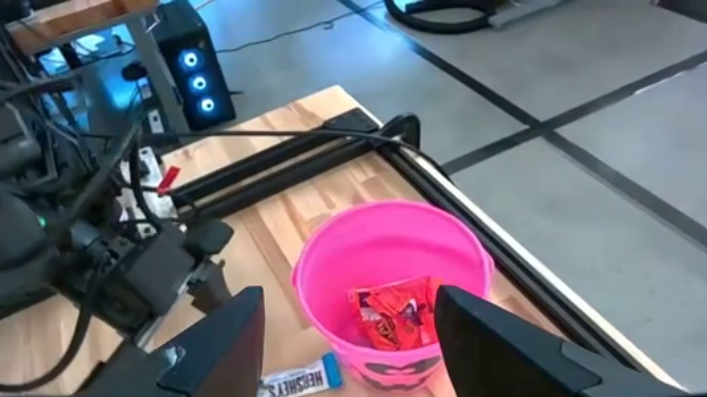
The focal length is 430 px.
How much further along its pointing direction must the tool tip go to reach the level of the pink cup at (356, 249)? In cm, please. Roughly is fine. It's 28 cm.
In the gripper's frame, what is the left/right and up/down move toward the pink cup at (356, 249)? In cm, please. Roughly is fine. It's 2 cm right and 10 cm down in the gripper's frame.
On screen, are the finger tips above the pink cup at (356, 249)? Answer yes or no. No.
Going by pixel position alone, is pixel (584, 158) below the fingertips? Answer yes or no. No.
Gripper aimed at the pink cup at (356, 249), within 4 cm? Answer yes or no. no
